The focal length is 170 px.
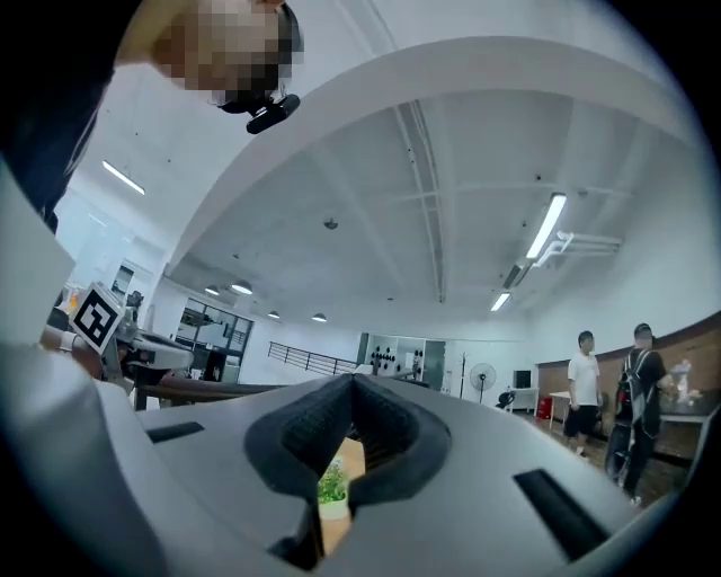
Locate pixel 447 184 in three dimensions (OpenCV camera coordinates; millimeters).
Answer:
(1133, -1365, 1794)

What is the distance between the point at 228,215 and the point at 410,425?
163.97 inches

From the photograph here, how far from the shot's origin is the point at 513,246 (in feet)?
7.903

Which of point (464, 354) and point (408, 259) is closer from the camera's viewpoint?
point (408, 259)

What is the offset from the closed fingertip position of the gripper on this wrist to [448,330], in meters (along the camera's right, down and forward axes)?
(2.734, 1.104, 4.587)

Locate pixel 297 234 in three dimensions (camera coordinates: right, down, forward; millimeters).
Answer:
(-1265, -1208, 3381)

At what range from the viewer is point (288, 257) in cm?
410.0

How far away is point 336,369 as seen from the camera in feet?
18.609

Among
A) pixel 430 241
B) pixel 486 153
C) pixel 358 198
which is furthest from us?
pixel 430 241

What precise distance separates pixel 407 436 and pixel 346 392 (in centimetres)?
4.5

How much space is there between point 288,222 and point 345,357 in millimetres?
4678

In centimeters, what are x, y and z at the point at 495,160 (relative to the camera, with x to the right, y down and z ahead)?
(159.2, -153.0, 135.8)

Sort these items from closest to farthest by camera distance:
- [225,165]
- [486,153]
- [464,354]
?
[225,165] < [486,153] < [464,354]

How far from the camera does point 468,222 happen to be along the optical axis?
232.5 cm

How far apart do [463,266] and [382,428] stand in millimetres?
4014

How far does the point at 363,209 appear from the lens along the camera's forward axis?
2.637 metres

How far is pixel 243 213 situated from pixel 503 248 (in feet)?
16.363

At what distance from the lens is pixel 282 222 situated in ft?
10.029

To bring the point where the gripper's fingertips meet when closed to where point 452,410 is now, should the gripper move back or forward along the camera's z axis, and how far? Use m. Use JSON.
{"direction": "back", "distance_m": 0.046}

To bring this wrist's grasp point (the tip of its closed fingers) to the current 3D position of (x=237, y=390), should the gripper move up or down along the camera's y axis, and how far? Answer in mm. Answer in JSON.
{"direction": "down", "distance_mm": 378}

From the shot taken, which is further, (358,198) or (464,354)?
(464,354)

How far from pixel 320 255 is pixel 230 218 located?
2151 mm

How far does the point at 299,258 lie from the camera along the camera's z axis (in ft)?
13.561

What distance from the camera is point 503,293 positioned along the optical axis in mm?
3015

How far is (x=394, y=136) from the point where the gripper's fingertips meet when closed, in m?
2.385

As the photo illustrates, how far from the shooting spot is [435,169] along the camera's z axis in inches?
65.58
